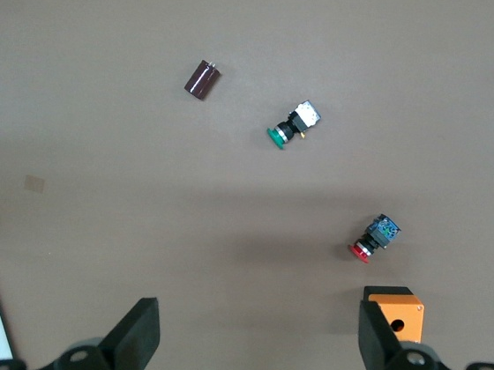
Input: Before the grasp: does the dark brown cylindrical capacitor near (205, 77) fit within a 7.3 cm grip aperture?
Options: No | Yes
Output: Yes
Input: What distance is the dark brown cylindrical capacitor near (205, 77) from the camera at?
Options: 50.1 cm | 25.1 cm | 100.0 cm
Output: 50.1 cm
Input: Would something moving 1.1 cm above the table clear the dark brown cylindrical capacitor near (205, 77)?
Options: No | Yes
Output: No
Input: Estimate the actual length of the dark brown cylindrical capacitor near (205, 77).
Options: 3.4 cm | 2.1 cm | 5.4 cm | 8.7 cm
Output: 5.4 cm
